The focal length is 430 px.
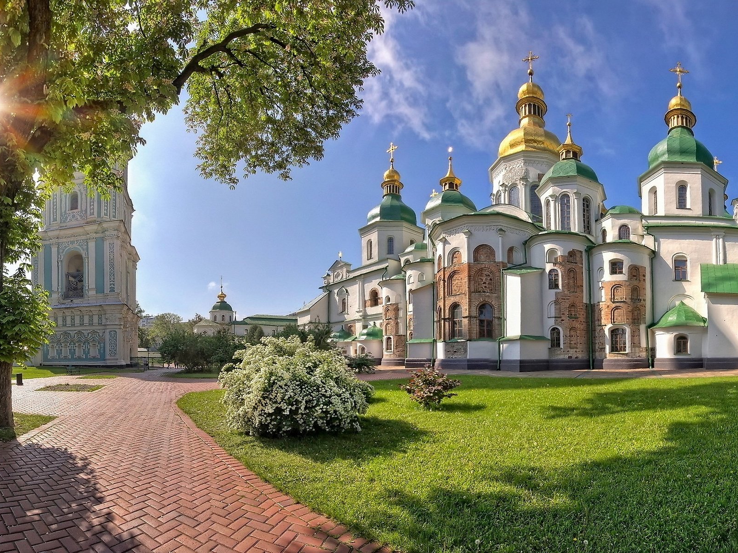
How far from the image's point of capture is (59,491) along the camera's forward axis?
534 cm

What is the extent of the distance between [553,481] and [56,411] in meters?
12.5

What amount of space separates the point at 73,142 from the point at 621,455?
9.89 meters

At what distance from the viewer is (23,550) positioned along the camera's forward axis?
12.8ft

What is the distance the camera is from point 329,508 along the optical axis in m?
4.83

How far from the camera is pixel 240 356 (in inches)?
420

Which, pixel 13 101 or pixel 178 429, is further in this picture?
pixel 178 429

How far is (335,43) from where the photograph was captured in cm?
923

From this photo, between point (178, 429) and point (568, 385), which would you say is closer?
point (178, 429)

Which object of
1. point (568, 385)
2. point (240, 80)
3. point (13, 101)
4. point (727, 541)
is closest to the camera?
point (727, 541)

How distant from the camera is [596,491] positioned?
16.4ft

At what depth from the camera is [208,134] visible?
1204cm

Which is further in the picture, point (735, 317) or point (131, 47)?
point (735, 317)

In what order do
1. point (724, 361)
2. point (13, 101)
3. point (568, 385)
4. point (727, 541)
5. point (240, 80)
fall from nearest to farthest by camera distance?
point (727, 541)
point (13, 101)
point (240, 80)
point (568, 385)
point (724, 361)

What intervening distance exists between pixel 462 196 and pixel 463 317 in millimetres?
15111

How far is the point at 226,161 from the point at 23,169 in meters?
5.79

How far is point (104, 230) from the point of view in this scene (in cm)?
3796

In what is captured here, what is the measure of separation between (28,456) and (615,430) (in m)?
9.99

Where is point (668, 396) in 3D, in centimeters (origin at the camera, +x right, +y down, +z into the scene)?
(760, 304, 1119)

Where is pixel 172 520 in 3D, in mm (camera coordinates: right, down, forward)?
(-2123, 2632, 4589)

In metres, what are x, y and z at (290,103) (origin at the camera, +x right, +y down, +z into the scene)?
(-1.96, -4.32, 10.72)

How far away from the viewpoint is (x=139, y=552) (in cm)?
395

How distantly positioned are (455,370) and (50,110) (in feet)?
74.9
